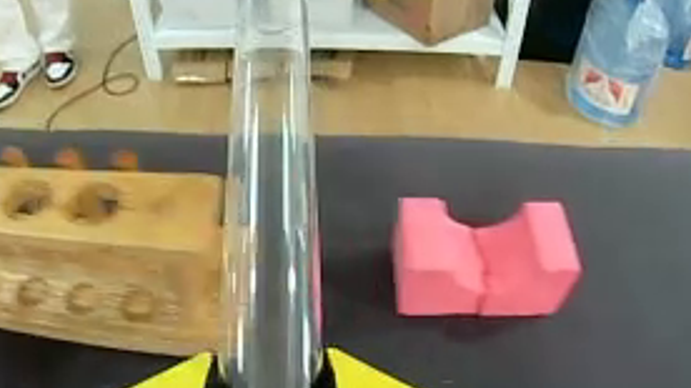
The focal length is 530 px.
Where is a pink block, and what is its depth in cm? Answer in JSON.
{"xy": [436, 269], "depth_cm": 21.5}
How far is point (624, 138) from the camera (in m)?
1.39
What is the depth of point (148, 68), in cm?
169.6
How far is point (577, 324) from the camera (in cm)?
22.8
